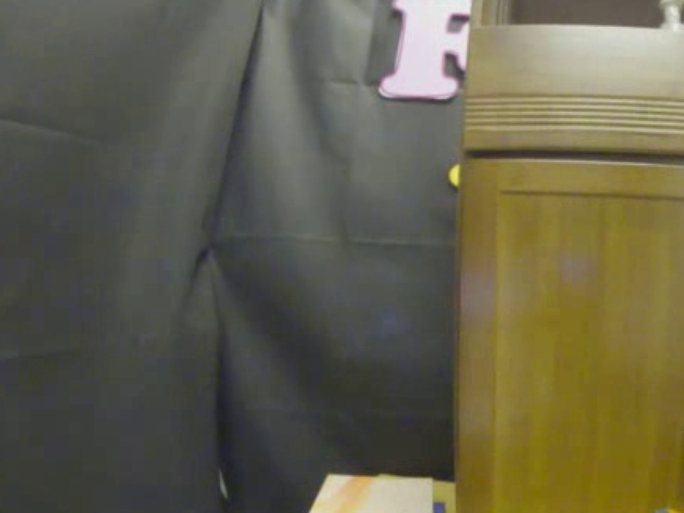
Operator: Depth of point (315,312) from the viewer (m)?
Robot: 1.273 m
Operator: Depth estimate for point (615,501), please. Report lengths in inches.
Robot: 15.4 in
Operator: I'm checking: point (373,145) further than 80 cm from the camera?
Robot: Yes
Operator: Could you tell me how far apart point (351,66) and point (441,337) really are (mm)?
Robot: 839 mm
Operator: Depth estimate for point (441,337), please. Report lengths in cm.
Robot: 114.8 cm
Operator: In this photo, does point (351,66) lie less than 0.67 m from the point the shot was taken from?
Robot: No
